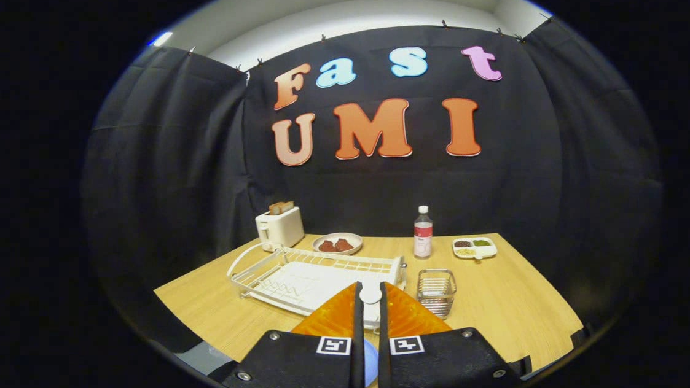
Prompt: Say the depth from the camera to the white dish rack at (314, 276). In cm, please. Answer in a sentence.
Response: The white dish rack at (314, 276) has a depth from the camera of 53.0 cm.

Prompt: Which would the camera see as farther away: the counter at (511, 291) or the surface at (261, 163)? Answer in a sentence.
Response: Comparing the counter at (511, 291) with the surface at (261, 163), the object at greater depth is the surface at (261, 163).

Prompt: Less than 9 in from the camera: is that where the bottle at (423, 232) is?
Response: no

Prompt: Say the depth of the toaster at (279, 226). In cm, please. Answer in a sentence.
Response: The distance from the camera to the toaster at (279, 226) is 72.1 cm.

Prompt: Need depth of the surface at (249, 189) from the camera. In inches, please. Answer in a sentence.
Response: The surface at (249, 189) has a depth from the camera of 44.8 in.

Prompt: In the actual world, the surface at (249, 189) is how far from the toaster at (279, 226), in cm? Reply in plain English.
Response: Straight-line distance, the surface at (249, 189) to the toaster at (279, 226): 56.7 cm.

